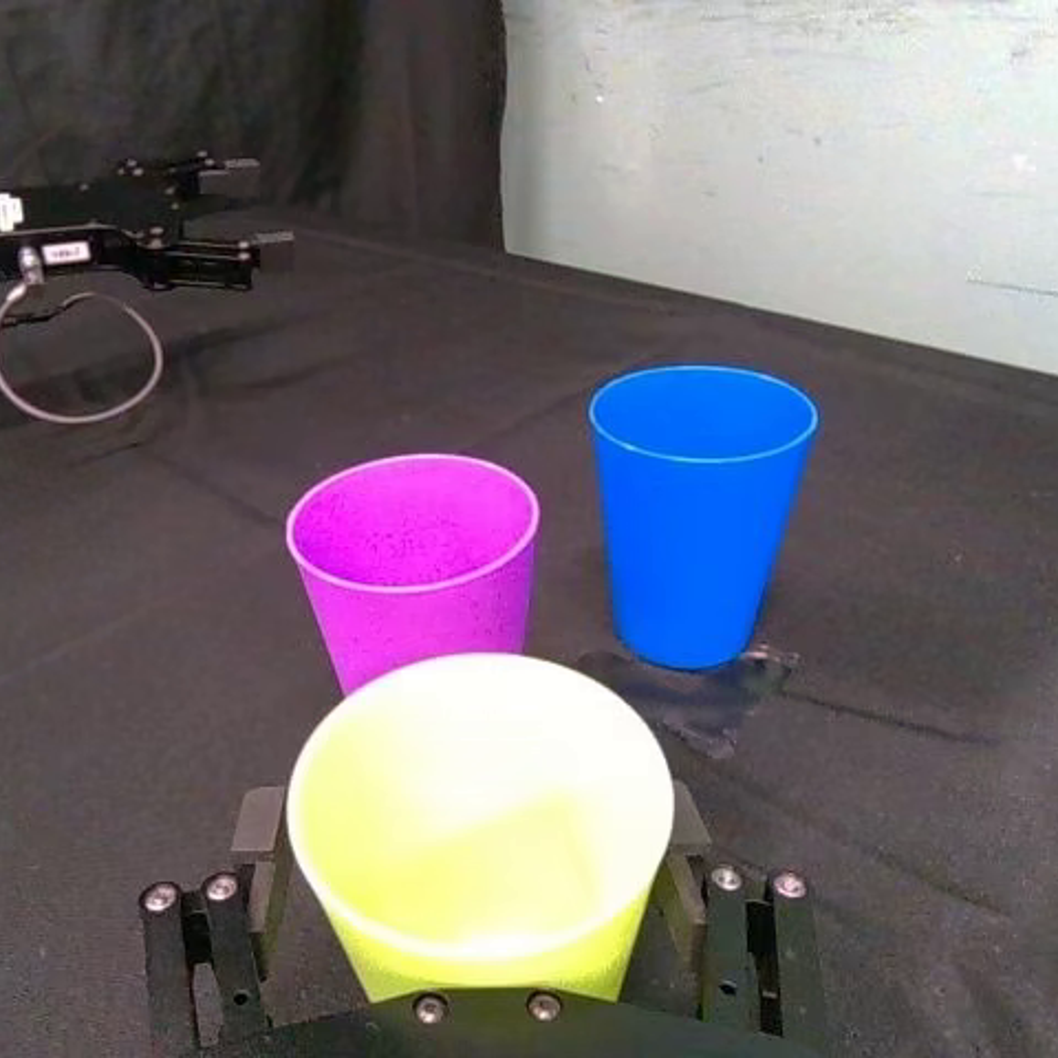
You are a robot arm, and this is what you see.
The blue cup at <702, 512> has a width of 5.2 cm.
The physical length of the blue cup at <702, 512> comes to roughly 9.7 cm.
The distance from the camera to the blue cup at <702, 512> is 23.8 cm.
A string stretched from the blue cup at <702, 512> to the purple cup at <415, 565> would measure 8.3 cm.
